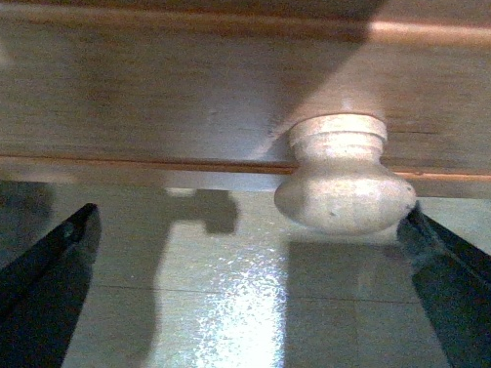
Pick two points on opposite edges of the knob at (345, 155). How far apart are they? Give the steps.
True size: about 2.7 cm
Edge pixels: (345, 112), (345, 234)
Size in pixels = 234 - 112 = 122 px
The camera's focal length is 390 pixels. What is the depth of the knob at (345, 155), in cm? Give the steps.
Depth = focal length * true size / size in pixels = 390 * 2.7 / 122 = 8.6 cm
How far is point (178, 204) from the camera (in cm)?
48.0
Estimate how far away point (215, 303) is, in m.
0.445
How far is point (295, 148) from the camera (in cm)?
9.4
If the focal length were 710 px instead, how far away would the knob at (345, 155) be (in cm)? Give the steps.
Depth = focal length * true size / size in pixels = 710 * 2.7 / 122 = 15.7 cm
